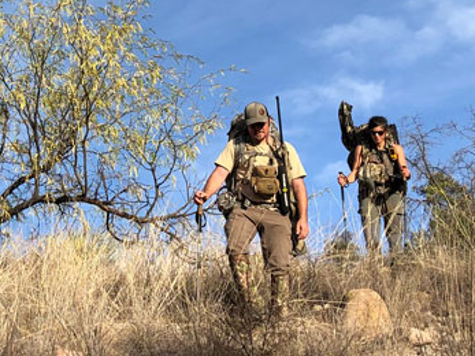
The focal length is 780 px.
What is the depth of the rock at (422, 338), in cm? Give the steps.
Endpoints: (407, 336), (438, 337)
Real size ≈ 24.2 cm
Size in pixels = sqrt((438 - 407)^2 + (337 - 336)^2) = 31 px
Distance = focal length * real size / size in pixels = 780 * 24.2 / 31 = 608.9 cm
